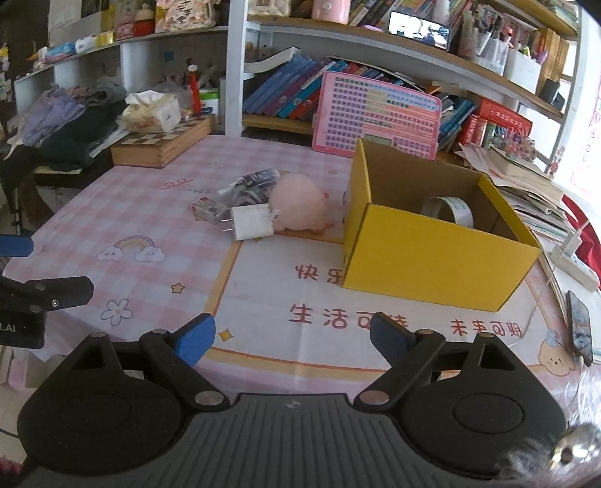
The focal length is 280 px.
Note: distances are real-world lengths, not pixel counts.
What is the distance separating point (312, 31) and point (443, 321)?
74.3cm

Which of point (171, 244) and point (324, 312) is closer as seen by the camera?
point (324, 312)

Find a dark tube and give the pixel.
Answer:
(255,180)

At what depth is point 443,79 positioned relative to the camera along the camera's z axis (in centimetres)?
66.8

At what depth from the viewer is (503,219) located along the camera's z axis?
326 millimetres

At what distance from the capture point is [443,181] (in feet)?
1.374

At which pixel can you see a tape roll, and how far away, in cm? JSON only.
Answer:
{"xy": [449, 210], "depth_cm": 36.9}

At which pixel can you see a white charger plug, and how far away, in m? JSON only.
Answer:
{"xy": [250, 222], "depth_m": 0.357}

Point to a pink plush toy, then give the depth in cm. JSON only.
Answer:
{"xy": [301, 203], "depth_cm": 35.1}

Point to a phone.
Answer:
(580, 330)

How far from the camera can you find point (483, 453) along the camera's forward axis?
0.032 metres

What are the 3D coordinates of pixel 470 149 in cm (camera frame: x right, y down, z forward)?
(49.2, -27.5, 61.7)

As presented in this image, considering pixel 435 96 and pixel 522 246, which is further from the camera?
pixel 435 96

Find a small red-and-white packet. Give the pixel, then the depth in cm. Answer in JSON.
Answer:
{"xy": [209, 207], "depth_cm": 40.1}

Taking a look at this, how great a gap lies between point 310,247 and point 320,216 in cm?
4.4

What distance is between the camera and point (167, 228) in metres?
0.378

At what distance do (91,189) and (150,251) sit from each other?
10.58 inches

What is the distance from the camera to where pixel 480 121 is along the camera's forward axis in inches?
24.80

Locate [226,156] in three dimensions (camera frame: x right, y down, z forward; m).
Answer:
(-0.142, -0.207, 0.586)

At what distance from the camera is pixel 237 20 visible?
1.591ft

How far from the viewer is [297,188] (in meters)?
0.359

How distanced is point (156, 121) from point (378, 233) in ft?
1.753

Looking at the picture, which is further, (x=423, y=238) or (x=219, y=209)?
(x=219, y=209)
